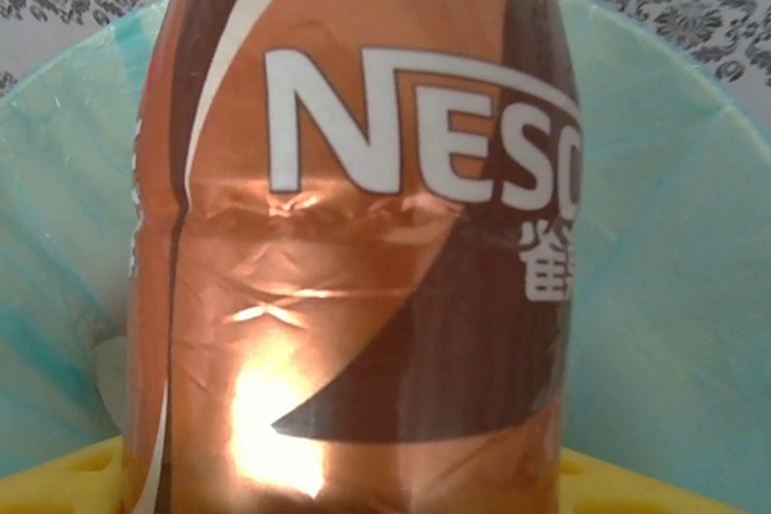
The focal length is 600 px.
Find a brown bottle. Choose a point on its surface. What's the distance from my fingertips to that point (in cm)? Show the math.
Where the fingertips would meet: pixel (329, 466), depth ≈ 9.3 cm
Brown bottle: pixel (356, 296), depth ≈ 5.5 cm
Forward = object depth - fingertip depth = 5.5 - 9.3 = -3.8 cm
Right of the fingertips ≈ 0.2 cm
Down from the fingertips ≈ -3.0 cm
Straight-line distance = √(forward² + right² + down²) = √((-3.8)² + 0.2² + (-3.0)²) = 4.8 cm
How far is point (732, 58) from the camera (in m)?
0.32
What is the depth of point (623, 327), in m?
0.21
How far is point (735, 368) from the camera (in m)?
0.15
